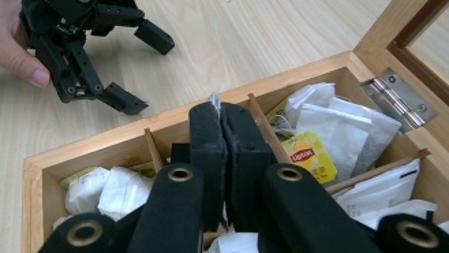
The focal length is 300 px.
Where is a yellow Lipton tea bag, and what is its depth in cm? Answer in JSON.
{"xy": [305, 148], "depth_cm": 17.8}
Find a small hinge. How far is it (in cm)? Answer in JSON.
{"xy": [400, 103], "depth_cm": 17.5}
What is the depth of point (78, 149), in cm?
18.4
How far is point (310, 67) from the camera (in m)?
0.20
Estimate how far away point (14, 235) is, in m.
0.23
